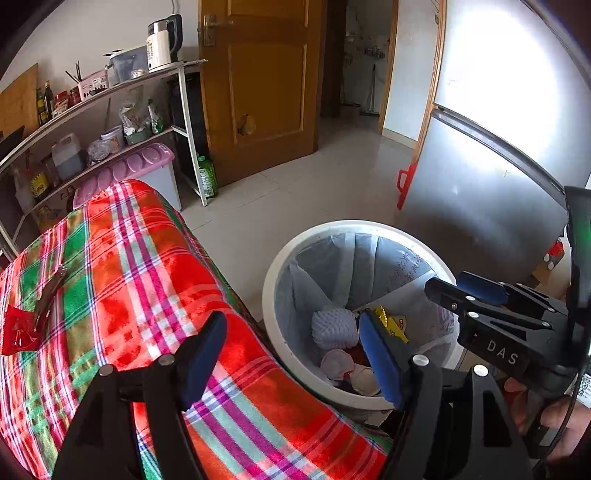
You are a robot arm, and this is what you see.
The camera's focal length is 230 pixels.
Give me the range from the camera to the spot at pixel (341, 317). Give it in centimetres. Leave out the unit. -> 31.5
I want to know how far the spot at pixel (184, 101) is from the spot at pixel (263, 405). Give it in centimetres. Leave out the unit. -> 99.2
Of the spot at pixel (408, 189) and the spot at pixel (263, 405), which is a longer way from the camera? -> spot at pixel (408, 189)
